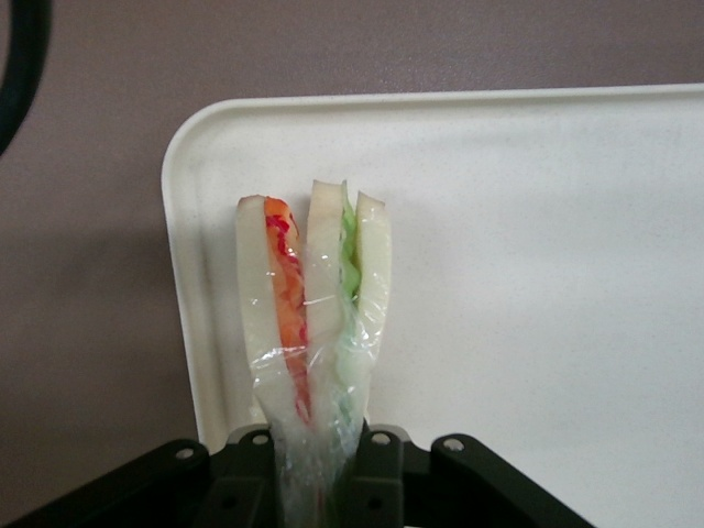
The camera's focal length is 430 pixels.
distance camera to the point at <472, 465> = 104 millimeters
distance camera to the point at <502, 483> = 98 millimeters
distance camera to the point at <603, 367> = 220 millimeters
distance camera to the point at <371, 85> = 184 millimeters
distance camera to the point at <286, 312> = 151 millimeters
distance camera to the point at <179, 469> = 108 millimeters
